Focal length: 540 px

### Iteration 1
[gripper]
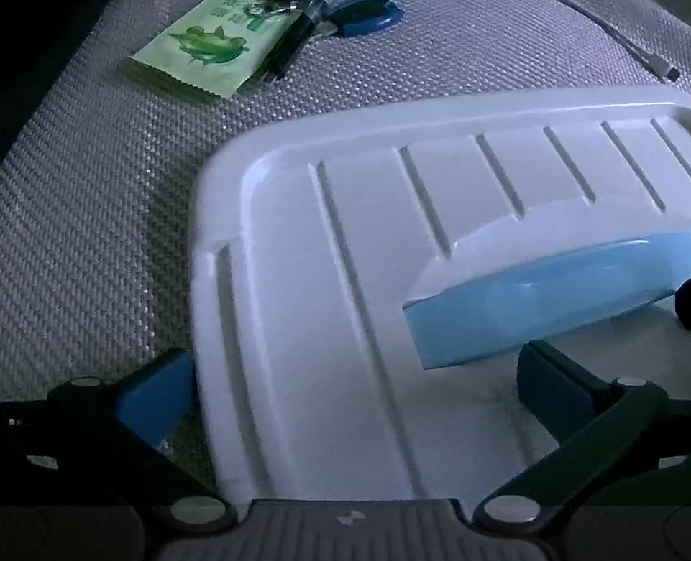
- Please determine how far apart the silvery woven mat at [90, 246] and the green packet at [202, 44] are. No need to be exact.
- 0.11m.

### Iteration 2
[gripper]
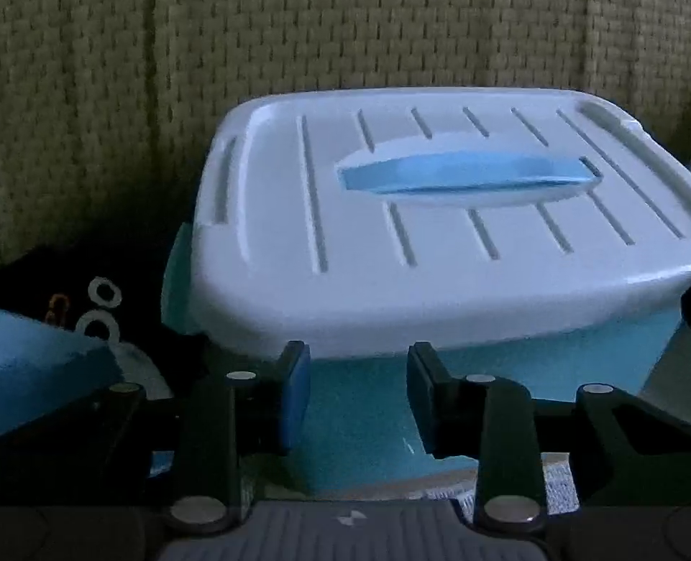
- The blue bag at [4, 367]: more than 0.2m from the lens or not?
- Yes.

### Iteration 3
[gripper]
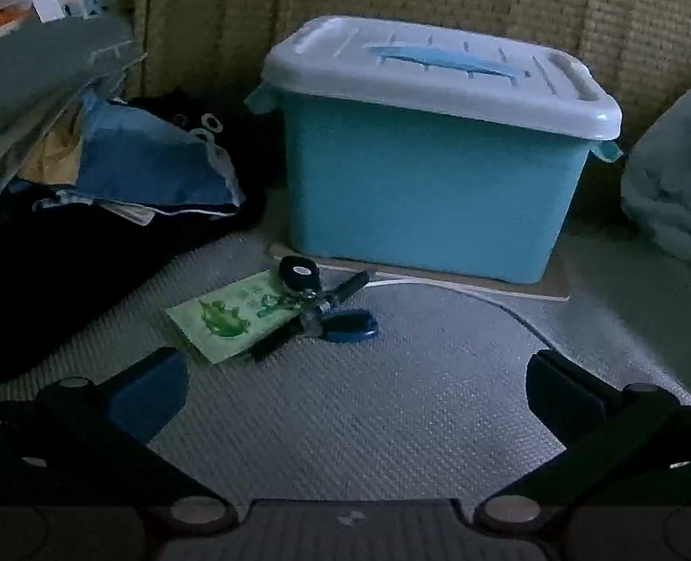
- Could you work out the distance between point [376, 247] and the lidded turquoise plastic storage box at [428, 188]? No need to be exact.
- 0.07m.
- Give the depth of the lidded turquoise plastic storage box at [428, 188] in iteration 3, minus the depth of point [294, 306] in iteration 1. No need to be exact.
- 0.22m.
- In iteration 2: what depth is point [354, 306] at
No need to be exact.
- 0.18m.
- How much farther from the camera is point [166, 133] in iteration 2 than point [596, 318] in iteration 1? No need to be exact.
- 0.21m.
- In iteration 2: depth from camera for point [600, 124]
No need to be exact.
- 0.30m.
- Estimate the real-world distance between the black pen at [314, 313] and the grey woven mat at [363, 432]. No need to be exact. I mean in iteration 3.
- 0.10m.
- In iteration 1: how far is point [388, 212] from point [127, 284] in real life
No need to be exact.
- 0.10m.
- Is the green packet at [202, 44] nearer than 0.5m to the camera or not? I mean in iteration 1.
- Yes.
